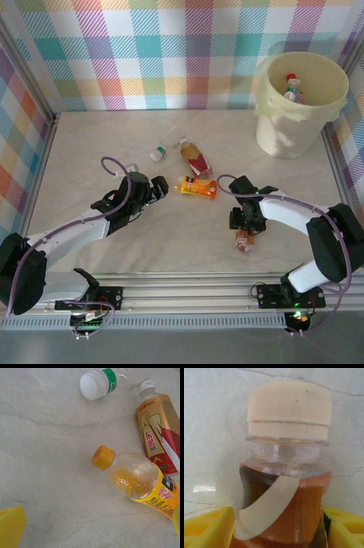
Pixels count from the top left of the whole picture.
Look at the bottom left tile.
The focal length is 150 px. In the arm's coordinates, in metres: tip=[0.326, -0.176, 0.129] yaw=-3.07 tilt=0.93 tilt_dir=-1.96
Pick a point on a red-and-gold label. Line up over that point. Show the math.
Red-and-gold label: pixel (165, 435)
Spot straight below the gripper: (54, 513)
Gap right in the image ≈ 0.154 m
Gap up in the image ≈ 0.117 m
Image right, in the arm's axes = (cos(yaw), sin(yaw)) = (cos(-3.07), sin(-3.07)) = (-0.997, -0.072)
Image up, in the arm's axes = (-sin(yaw), cos(yaw)) = (0.072, -0.997)
Move = gap right · image right + gap up · image up = 0.154 · (-0.997, -0.072) + 0.117 · (0.072, -0.997) = (-0.145, -0.128) m
Goal = tip + move = (0.326, -0.176) + (-0.145, -0.128) = (0.181, -0.304) m
Distance to move = √((-0.145)² + (-0.128)²) = 0.193 m
Lined up already (within 0.02 m)? 0.193 ≥ 0.02, so no
